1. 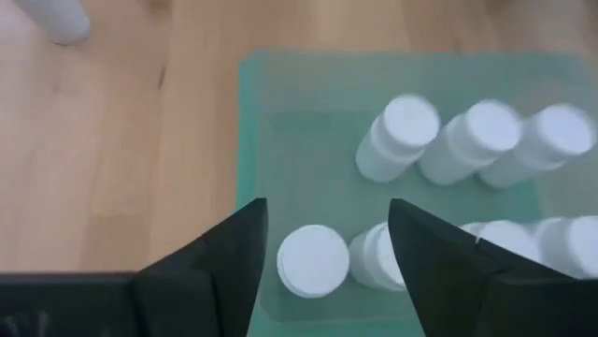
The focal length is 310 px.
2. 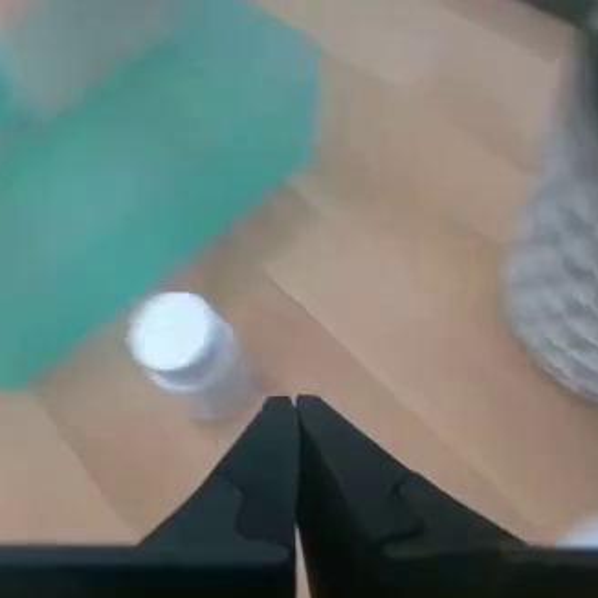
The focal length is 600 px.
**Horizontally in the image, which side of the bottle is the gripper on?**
right

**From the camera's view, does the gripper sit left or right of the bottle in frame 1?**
left

